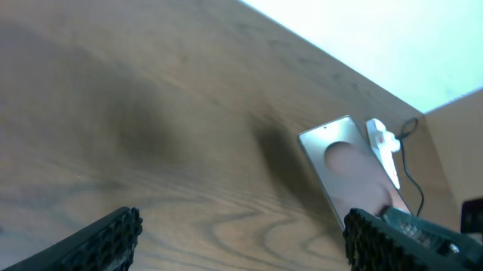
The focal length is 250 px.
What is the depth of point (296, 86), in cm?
60.8
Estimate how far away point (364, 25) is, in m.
0.68
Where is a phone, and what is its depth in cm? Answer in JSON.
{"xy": [358, 185], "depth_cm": 28.3}
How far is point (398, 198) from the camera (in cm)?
27.2
